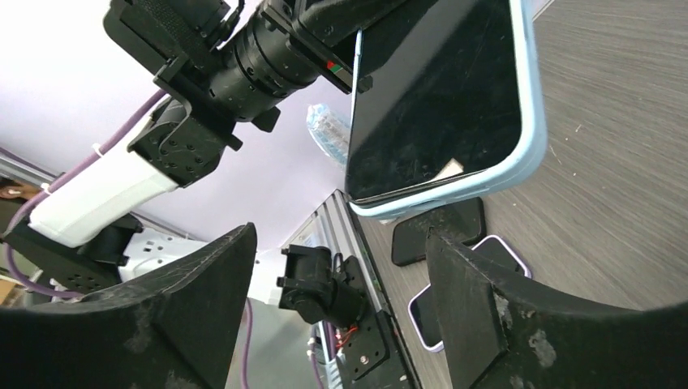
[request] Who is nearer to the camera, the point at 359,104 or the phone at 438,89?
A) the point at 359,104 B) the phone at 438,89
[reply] B) the phone at 438,89
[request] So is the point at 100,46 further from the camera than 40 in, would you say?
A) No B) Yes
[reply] A) No
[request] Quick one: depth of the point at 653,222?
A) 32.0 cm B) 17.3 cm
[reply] A) 32.0 cm
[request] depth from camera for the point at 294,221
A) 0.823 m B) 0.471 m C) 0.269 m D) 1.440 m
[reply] A) 0.823 m
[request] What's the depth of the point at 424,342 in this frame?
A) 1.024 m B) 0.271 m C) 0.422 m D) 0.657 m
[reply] C) 0.422 m
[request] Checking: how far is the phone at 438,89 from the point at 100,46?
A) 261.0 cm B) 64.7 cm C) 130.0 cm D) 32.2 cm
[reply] B) 64.7 cm
